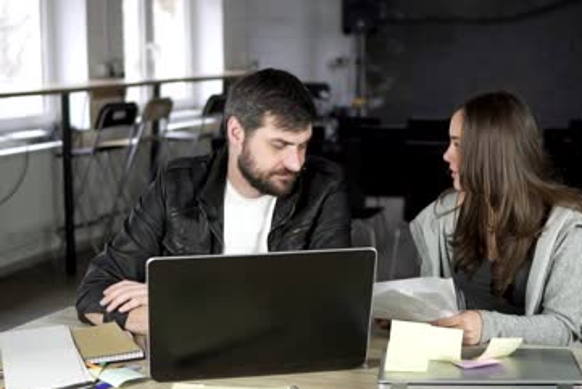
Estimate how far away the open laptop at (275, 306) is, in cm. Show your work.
Edge pixels: (149, 321), (371, 309)
Actual size ≈ 36.8 cm
Size in the image = √((371 − 149)² + (321 − 309)²) = 222 px
Focal length ≈ 1620 px
Distance from the camera = focal length × actual size / size in the image = 1620 × 36.8 / 222 = 268.5 cm
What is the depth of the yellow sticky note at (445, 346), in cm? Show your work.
Edge pixels: (445, 327), (445, 360)
Actual size ≈ 5.5 cm
Size in the image = 360 − 327 = 33 px
Distance from the camera = focal length × actual size / size in the image = 1620 × 5.5 / 33 = 270.0 cm
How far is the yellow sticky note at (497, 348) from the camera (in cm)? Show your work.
Edge pixels: (478, 358), (522, 339)
Actual size ≈ 8.1 cm
Size in the image = √((522 − 478)² + (358 − 339)²) = 48 px
Distance from the camera = focal length × actual size / size in the image = 1620 × 8.1 / 48 = 273.4 cm
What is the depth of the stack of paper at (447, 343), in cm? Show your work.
Edge pixels: (389, 330), (521, 344)
Actual size ≈ 22.2 cm
Size in the image = √((521 − 389)² + (344 − 330)²) = 133 px
Distance from the camera = focal length × actual size / size in the image = 1620 × 22.2 / 133 = 270.4 cm
